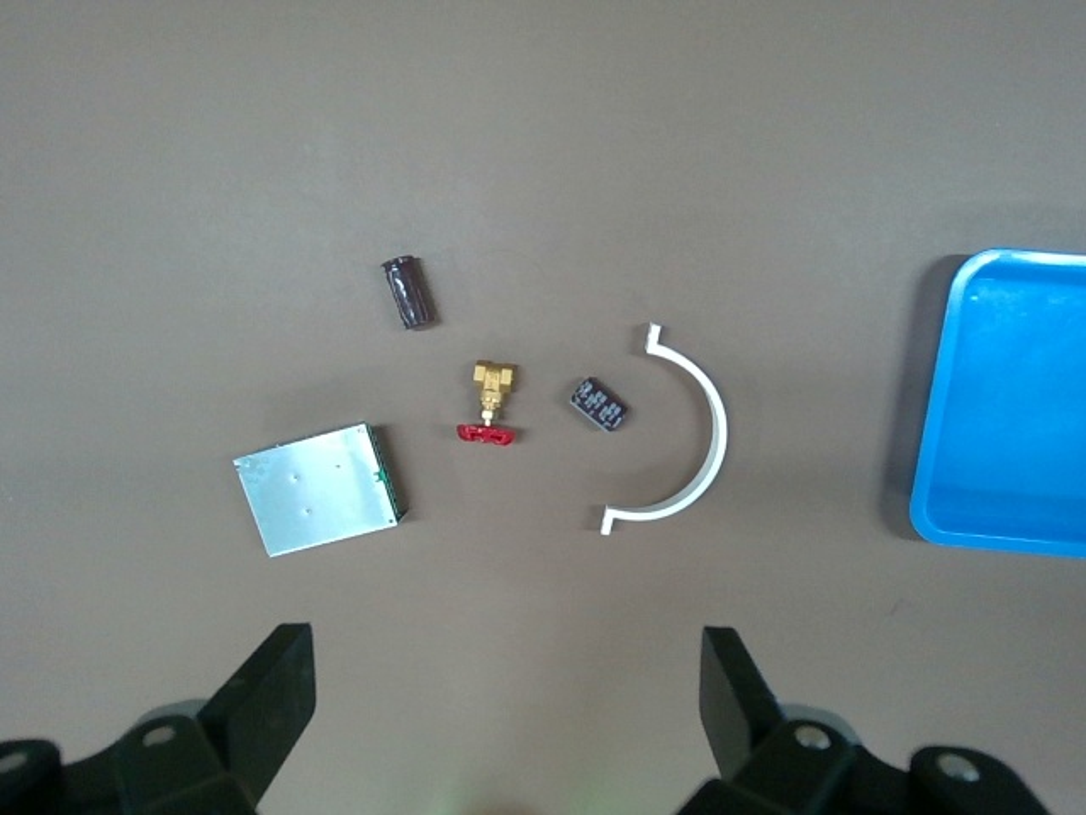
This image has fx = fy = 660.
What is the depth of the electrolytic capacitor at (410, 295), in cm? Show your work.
Real span ≈ 6.4 cm
Opposite edges: (398, 257), (421, 326)
Span in the image = √((421 − 398)² + (326 − 257)²) = 73 px
Depth = focal length × real span ÷ span in the image = 660 × 6.4 ÷ 73 = 57.9 cm
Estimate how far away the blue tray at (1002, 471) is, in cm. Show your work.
Real span ≈ 26.4 cm
Opposite edges: (997, 250), (997, 549)
Span in the image = 549 − 250 = 299 px
Depth = focal length × real span ÷ span in the image = 660 × 26.4 ÷ 299 = 58.3 cm
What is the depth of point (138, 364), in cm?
62.3
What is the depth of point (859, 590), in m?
0.635
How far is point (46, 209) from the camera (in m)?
0.600
